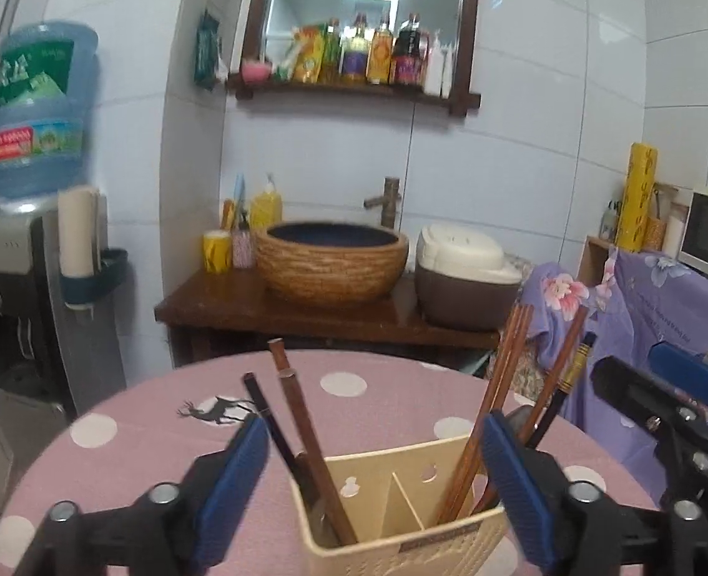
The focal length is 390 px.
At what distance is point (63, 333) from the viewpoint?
2.113 ft

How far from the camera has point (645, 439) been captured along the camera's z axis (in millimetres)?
679

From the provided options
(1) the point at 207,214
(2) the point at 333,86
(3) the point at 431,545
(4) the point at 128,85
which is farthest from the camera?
(1) the point at 207,214

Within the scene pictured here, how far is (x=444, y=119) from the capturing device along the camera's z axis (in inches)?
43.33

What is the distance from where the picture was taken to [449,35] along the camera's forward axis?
1.014 metres

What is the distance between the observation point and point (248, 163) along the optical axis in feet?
3.751

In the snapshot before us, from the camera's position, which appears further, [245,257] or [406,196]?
[406,196]

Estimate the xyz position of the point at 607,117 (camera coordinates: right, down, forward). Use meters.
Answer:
(0.899, -0.642, 1.061)

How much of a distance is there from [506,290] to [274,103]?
88.0 centimetres

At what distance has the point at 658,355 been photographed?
15.1cm

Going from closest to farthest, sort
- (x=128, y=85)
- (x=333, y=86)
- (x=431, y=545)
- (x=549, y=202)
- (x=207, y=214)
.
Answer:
(x=431, y=545), (x=128, y=85), (x=333, y=86), (x=207, y=214), (x=549, y=202)

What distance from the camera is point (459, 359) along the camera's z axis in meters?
0.873

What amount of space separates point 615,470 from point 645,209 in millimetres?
947

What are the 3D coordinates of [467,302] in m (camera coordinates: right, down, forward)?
(0.233, 0.029, 0.767)

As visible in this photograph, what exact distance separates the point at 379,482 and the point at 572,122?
52.15 inches

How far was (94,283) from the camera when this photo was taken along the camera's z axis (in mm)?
641

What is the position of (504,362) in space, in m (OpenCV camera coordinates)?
(0.104, 0.050, 0.247)

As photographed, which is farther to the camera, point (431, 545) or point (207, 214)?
point (207, 214)

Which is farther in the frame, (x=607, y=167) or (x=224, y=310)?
(x=607, y=167)

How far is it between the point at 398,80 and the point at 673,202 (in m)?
0.924

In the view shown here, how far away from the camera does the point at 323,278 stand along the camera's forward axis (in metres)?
0.816

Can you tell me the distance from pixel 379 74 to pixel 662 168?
1.018m

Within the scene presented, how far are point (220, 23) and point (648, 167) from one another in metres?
1.358
